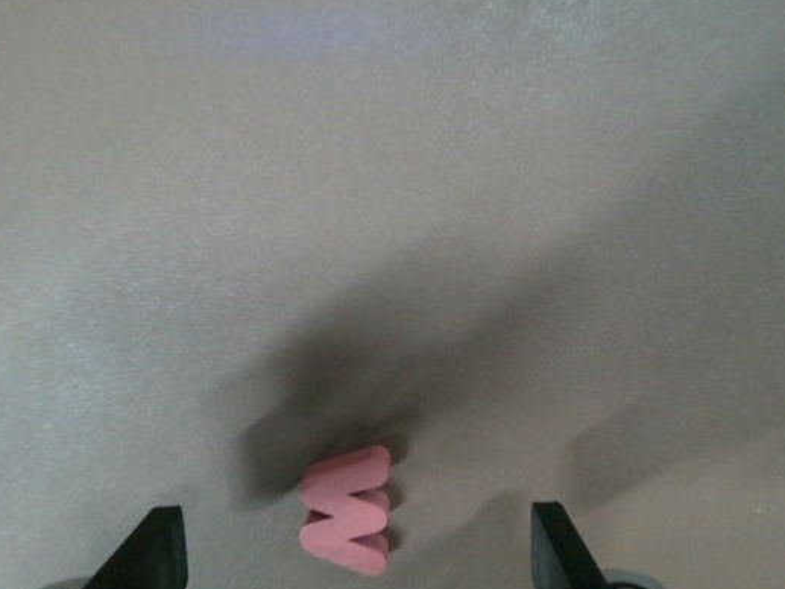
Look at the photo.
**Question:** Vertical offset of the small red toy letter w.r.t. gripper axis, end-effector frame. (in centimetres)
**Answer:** up by 0.7

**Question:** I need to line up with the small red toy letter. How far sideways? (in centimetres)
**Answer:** left by 0.3

